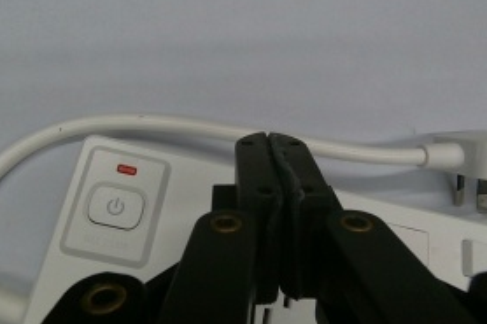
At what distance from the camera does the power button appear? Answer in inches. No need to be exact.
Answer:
5 inches
